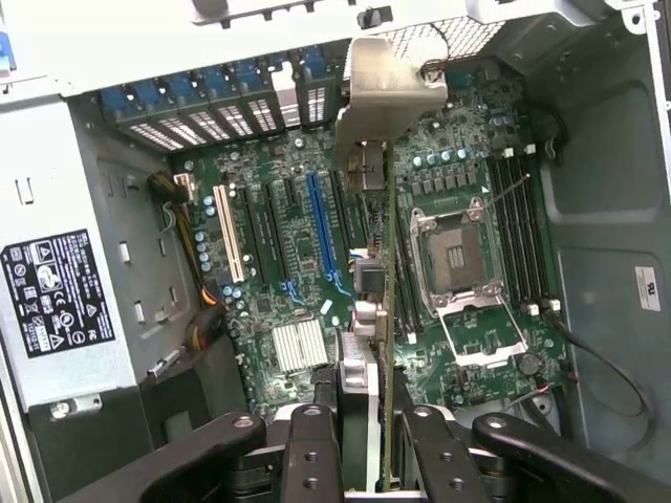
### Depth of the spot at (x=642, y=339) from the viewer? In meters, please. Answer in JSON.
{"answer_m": 0.294}

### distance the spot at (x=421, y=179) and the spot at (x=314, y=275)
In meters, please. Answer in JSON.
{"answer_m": 0.131}

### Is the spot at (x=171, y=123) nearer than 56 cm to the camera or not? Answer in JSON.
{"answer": true}

